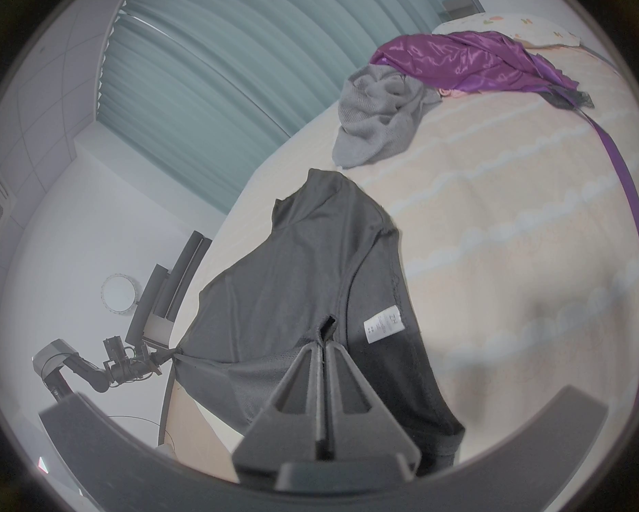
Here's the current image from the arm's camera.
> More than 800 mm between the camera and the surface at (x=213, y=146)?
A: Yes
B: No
A
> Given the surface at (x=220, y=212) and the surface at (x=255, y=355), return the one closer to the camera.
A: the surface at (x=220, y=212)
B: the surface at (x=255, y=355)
B
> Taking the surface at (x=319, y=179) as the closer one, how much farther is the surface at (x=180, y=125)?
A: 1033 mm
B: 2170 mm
A
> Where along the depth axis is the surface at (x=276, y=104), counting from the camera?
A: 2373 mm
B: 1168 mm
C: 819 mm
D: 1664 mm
B
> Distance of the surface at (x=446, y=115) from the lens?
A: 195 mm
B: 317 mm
A
